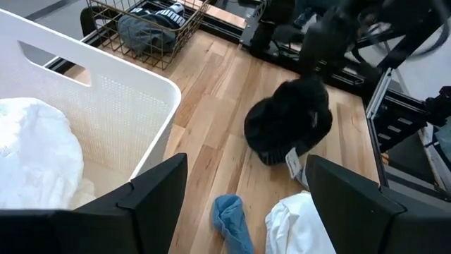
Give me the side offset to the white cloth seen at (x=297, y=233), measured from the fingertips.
It's 98 mm right.

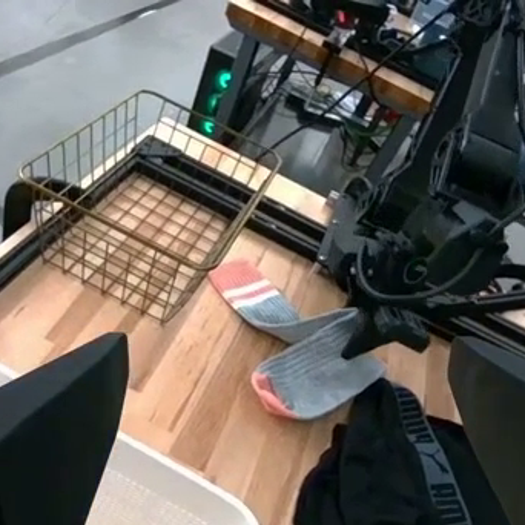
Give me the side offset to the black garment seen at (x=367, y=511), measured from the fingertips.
It's 103 mm right.

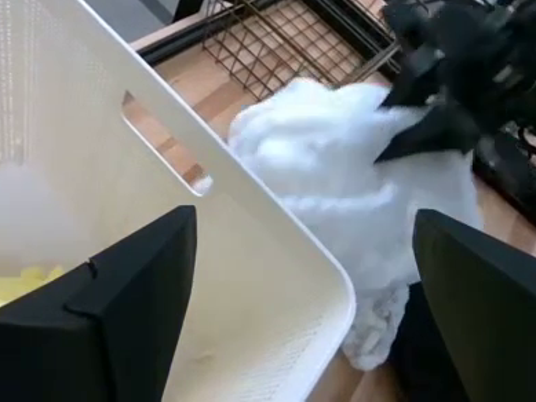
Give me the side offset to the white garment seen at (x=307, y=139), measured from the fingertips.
It's 23 mm right.

